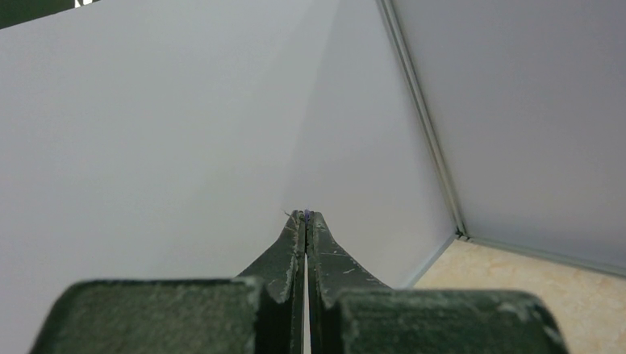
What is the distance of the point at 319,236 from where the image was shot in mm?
110

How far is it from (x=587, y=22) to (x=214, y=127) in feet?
2.39

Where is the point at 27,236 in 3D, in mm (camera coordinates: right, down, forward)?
(-447, 93, 531)

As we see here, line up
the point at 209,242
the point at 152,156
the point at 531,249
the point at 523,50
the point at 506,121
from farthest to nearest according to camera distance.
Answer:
the point at 531,249
the point at 506,121
the point at 523,50
the point at 209,242
the point at 152,156

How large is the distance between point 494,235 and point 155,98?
1012 millimetres

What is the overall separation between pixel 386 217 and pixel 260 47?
55.9cm

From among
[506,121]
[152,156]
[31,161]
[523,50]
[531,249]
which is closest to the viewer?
[31,161]

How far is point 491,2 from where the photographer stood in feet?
2.44

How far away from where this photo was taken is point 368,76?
2.997 ft

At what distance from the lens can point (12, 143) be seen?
0.51m

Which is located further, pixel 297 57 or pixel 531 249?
pixel 531 249

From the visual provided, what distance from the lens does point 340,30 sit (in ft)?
2.80

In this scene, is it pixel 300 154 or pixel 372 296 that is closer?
pixel 372 296

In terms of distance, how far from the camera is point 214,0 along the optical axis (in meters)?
0.68

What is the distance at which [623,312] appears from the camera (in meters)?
0.72

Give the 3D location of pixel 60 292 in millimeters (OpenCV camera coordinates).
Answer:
(-415, 189, 560)

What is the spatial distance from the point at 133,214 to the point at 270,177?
282mm

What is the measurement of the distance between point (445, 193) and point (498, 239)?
0.21m

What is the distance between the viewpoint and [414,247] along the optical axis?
41.55 inches

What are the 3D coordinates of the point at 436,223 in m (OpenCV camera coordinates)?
(0.389, 0.148, 1.108)

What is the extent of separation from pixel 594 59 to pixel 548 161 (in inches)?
9.96

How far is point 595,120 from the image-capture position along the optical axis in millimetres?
716

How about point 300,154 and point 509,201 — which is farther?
point 509,201
